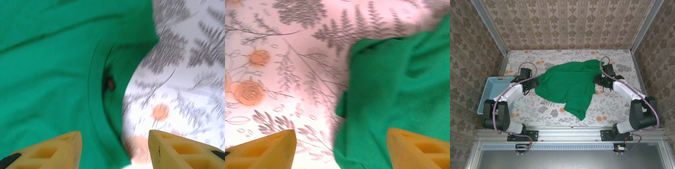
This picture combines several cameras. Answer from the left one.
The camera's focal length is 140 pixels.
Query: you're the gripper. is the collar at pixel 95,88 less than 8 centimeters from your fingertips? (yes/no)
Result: No.
